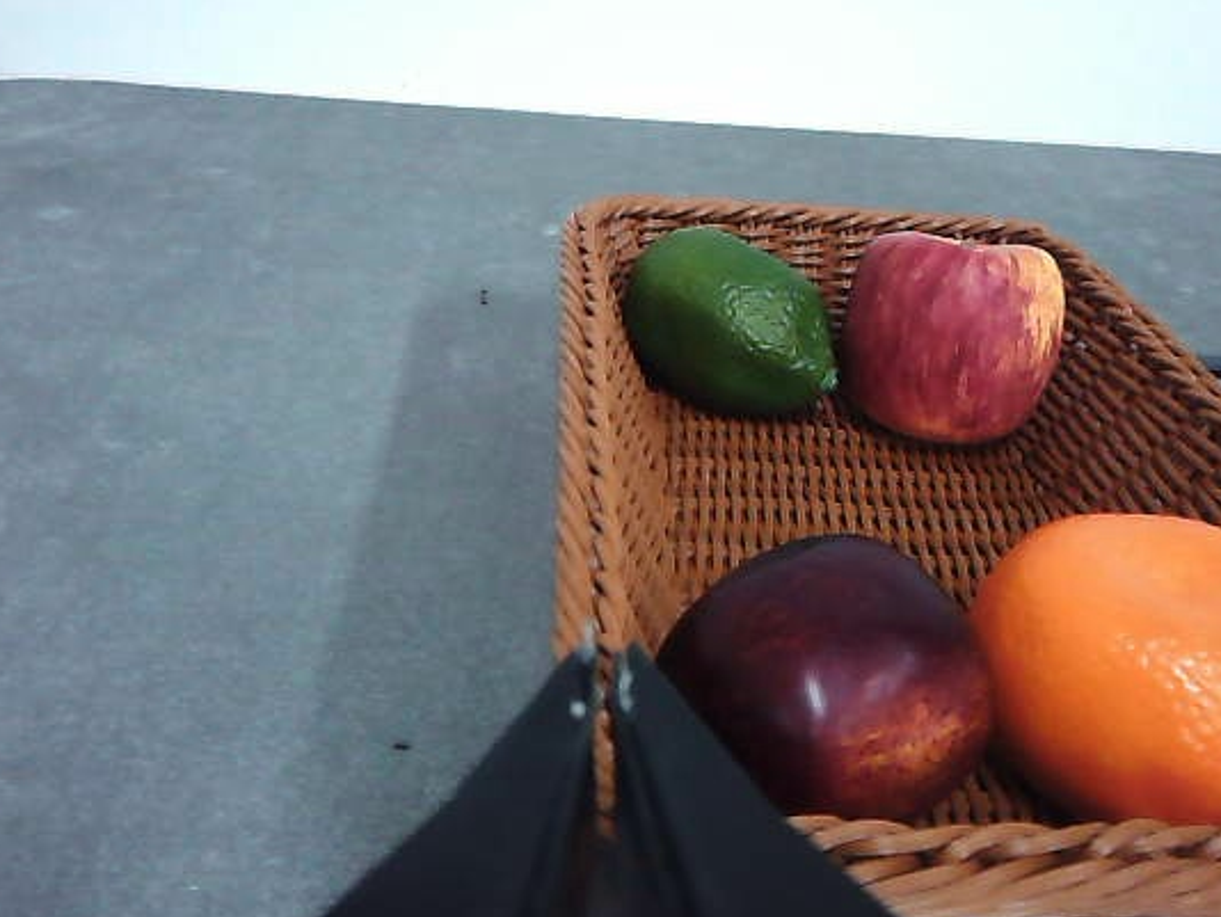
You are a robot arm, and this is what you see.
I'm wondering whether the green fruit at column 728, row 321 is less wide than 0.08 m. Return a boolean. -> True
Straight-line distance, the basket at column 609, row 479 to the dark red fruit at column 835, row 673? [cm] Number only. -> 7.4
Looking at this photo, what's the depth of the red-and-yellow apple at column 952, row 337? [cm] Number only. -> 33.1
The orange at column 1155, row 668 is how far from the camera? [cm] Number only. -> 20.6
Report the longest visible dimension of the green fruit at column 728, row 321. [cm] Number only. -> 8.2
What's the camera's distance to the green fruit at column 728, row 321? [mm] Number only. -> 347
